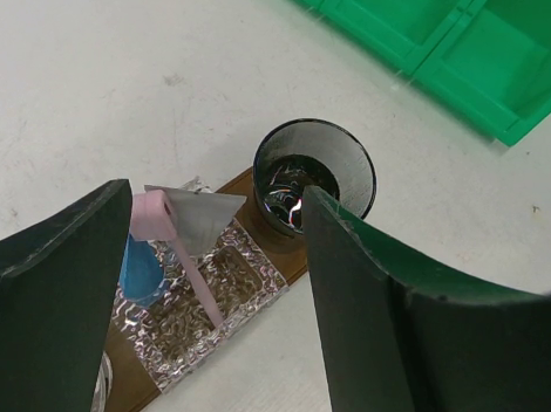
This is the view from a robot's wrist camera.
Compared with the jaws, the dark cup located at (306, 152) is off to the right.
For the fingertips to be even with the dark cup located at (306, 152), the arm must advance 0.133 m.
